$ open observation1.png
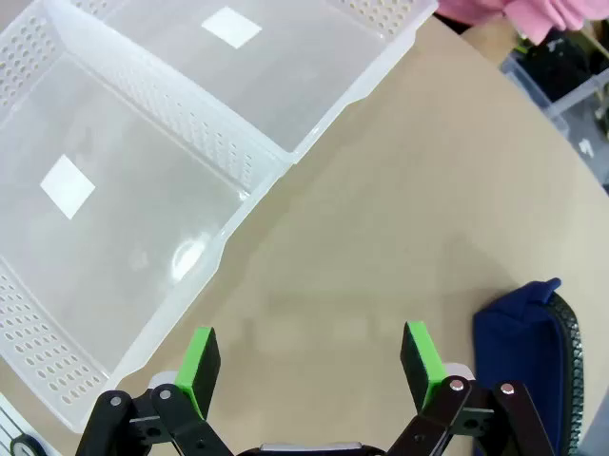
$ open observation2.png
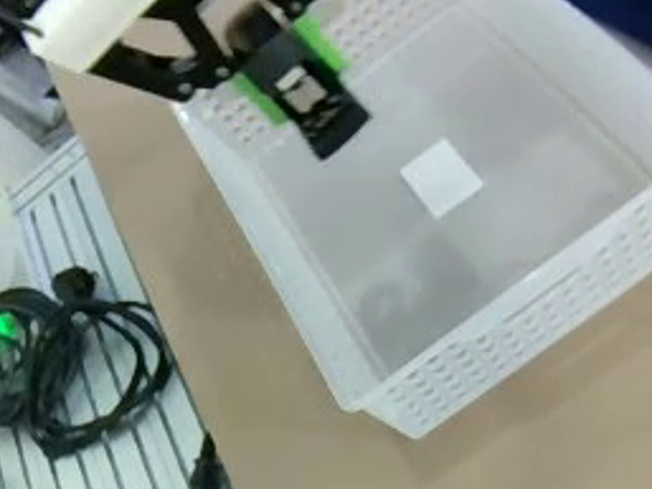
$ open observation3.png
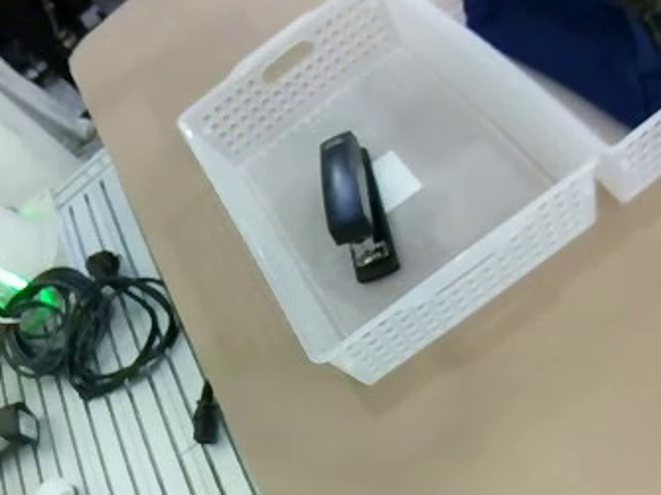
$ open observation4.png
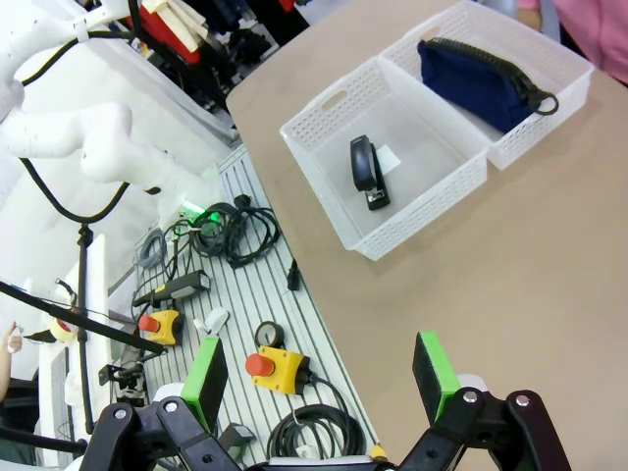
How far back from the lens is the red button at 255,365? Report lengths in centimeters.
About 56.0 centimetres.
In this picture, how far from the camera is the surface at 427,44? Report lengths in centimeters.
About 47.3 centimetres.
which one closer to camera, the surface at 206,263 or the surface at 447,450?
The surface at 447,450.
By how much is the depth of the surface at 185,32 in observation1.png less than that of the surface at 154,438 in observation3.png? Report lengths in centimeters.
43.2 centimetres.
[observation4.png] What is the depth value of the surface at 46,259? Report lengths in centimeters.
About 166.9 centimetres.
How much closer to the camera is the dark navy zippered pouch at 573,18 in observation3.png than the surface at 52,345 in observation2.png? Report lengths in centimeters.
34.1 centimetres.
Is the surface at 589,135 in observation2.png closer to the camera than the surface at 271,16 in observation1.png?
No.
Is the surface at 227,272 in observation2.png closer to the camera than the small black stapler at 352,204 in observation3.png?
No.
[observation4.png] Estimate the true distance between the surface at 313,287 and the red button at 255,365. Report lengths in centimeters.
About 17.2 centimetres.
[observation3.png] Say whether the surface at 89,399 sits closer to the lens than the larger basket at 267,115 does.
No.
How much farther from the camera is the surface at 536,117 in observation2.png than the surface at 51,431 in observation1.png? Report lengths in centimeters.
34.4 centimetres.
